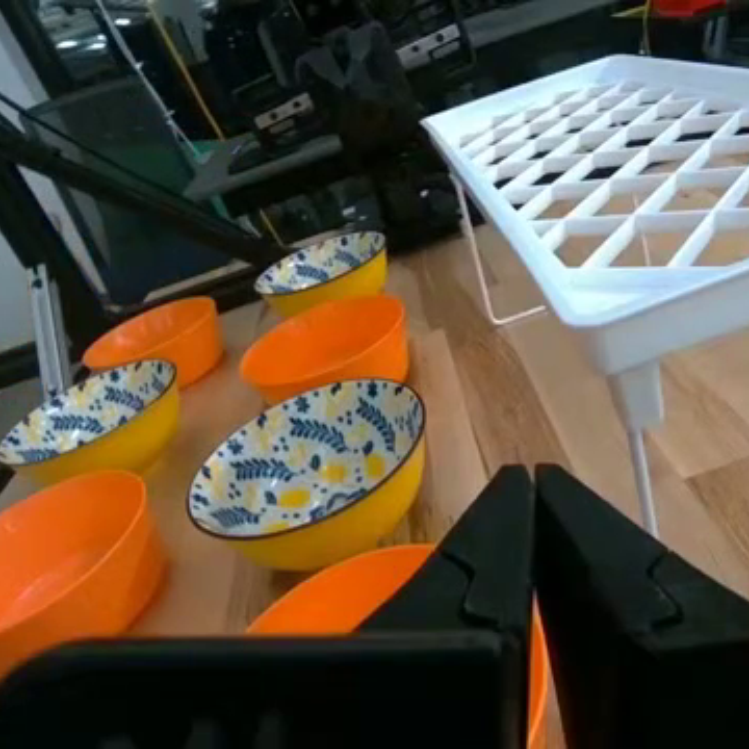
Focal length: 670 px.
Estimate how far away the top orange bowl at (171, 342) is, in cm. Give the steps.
True size: about 11.7 cm
Edges: (84, 362), (218, 335)
Size in pixels = sqrt((218 - 84)^2 + (362 - 335)^2) = 137 px
Depth = focal length * true size / size in pixels = 670 * 11.7 / 137 = 57.2 cm
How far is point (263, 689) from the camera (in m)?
0.034
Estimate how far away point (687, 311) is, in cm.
14.8
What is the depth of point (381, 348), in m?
0.442
